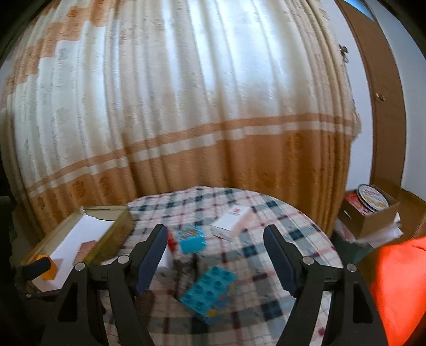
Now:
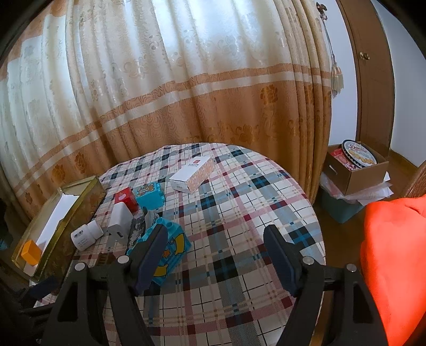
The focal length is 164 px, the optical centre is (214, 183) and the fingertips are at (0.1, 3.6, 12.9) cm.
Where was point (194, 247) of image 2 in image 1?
[241, 291]
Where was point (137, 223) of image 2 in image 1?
[184, 267]
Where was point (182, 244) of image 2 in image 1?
[230, 288]
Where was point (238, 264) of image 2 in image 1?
[283, 306]
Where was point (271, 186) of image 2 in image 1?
[305, 238]
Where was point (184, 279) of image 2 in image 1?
[234, 319]
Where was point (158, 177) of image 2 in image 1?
[193, 218]
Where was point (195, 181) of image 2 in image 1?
[235, 230]
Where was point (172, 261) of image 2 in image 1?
[221, 303]
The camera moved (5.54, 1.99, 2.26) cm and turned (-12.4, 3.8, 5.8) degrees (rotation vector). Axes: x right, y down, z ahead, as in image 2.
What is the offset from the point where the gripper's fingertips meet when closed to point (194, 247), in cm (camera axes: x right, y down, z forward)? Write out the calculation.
In image 1: (241, 291)
Lens distortion: too large to triangulate
Estimated depth ≈ 17.4 cm
Right of the camera ≈ -2.3 cm
Down from the camera ≈ 7.2 cm
Offset = (right, down, depth) - fingertips = (-2.3, 7.2, 17.4) - (0.1, 3.6, 12.9) = (-2.4, 3.6, 4.5) cm
Between the fingers? no
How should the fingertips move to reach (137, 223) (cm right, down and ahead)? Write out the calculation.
In image 1: (184, 267)
Lens distortion: too large to triangulate
Estimated depth ≈ 19.1 cm
Right of the camera ≈ -10.1 cm
Down from the camera ≈ 5.2 cm
Offset = (right, down, depth) - fingertips = (-10.1, 5.2, 19.1) - (0.1, 3.6, 12.9) = (-10.2, 1.6, 6.2) cm
Between the fingers? no
